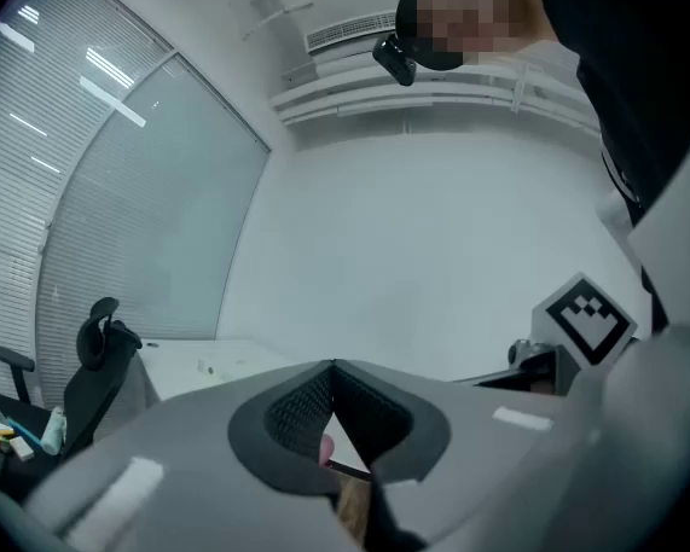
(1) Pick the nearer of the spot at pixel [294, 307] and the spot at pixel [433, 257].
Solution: spot at pixel [433, 257]
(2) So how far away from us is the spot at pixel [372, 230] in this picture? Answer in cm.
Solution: 113.3
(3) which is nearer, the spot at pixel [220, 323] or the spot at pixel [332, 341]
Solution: spot at pixel [332, 341]
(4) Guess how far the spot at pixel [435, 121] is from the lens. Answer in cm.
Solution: 114.9
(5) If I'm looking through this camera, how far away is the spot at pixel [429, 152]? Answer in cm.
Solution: 111.5
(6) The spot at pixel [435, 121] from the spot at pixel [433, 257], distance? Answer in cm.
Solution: 120.7
